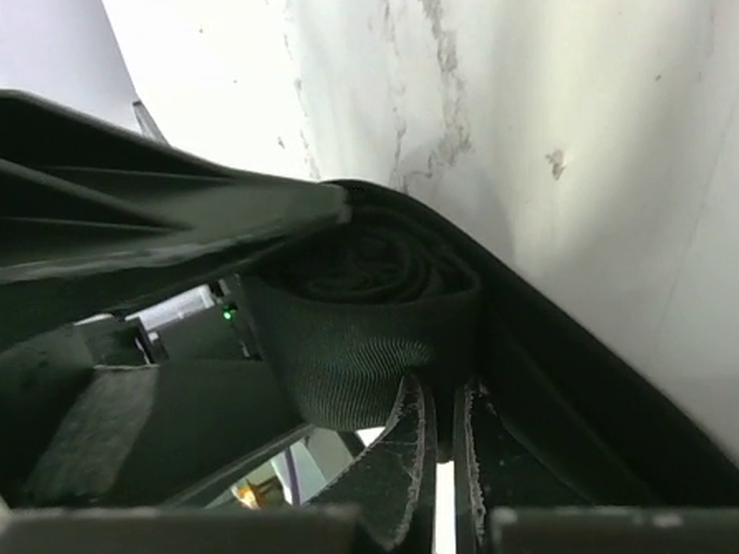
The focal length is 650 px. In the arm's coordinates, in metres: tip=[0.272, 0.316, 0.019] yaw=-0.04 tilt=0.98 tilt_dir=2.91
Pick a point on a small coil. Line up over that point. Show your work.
Small coil: at (360, 322)
Where the gripper would land: (450, 388)
Gap right in the image: about -0.006 m
Gap up in the image: about 0.025 m
Image right, in the arm's axes = (cos(yaw), sin(yaw)) = (cos(-0.04), sin(-0.04)) = (0.999, -0.040)
Image up, in the arm's axes = (-sin(yaw), cos(yaw)) = (0.040, 0.999)
Move = gap right * image right + gap up * image up = -0.006 * (0.999, -0.040) + 0.025 * (0.040, 0.999) = (-0.005, 0.025) m
New position = tip + move = (0.272, 0.316) + (-0.005, 0.025) = (0.267, 0.341) m
Distance to move = sqrt((-0.005)^2 + 0.025^2) = 0.025 m
Lined up to begin with (within 0.02 m)? 0.025 >= 0.02, so no
